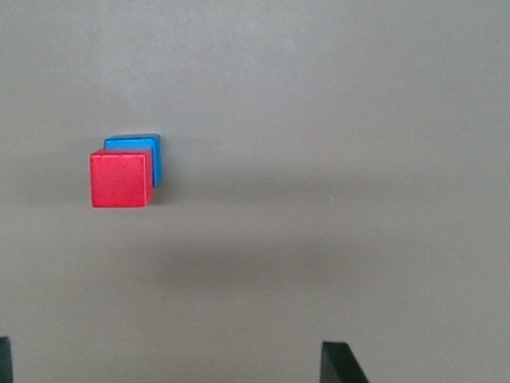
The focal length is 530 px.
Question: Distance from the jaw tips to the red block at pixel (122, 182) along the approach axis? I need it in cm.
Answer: It's 30 cm.

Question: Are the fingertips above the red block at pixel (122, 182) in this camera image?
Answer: No.

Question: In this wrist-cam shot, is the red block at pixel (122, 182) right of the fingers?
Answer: no

